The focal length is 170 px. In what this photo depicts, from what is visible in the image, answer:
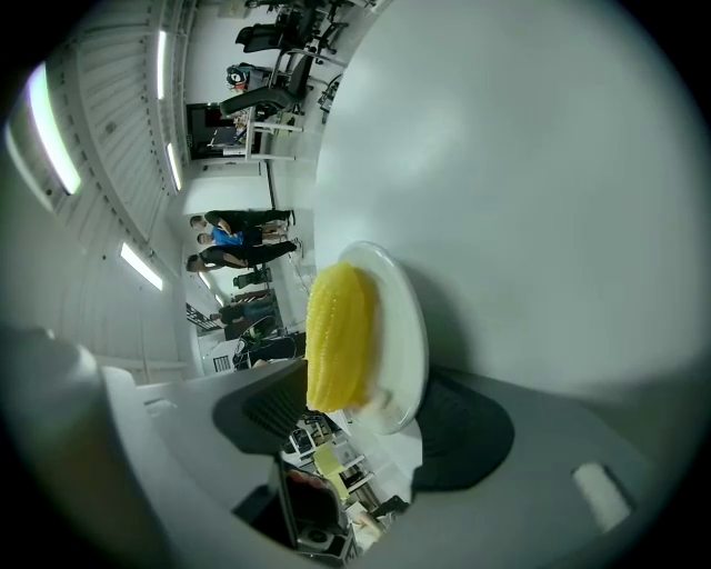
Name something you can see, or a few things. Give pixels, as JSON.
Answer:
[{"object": "plate", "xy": [406, 332]}, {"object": "corn", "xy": [340, 332]}]

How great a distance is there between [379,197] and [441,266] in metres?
0.06

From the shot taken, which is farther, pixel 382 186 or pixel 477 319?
pixel 382 186

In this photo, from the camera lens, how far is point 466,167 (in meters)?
0.06

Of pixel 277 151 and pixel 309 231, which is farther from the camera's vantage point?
pixel 277 151

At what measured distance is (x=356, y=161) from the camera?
10.7cm

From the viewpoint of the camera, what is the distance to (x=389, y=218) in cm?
9.7

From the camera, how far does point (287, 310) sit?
3804 mm

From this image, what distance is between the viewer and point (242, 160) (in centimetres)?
349.8

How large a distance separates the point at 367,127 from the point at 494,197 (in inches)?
3.74

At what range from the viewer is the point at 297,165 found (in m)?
2.04

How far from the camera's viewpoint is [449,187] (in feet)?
0.21

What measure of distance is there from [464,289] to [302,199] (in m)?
2.36

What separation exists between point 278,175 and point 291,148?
1.18 meters

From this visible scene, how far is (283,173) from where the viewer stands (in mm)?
2714

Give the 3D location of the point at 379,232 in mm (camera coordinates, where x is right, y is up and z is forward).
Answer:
(14, 32, 107)

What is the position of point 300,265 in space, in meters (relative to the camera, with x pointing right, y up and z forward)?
(-0.892, 0.266, 2.481)

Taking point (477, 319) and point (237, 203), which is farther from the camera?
point (237, 203)
